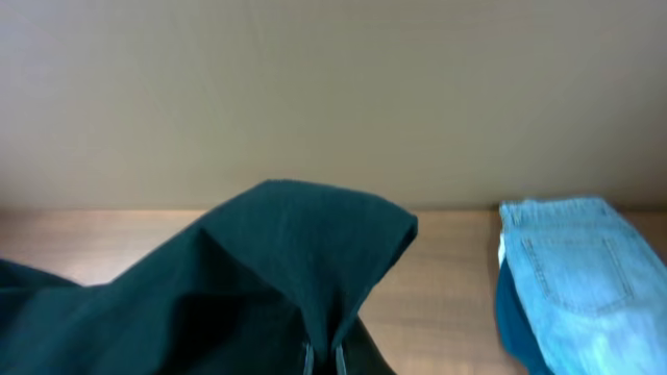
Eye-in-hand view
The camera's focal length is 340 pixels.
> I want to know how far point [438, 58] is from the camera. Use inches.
17 inches
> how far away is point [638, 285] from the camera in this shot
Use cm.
49 centimeters
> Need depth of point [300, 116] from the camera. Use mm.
526 millimeters
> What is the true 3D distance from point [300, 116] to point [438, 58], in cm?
21 centimeters
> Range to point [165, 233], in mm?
732 millimeters
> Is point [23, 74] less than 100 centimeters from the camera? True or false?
true
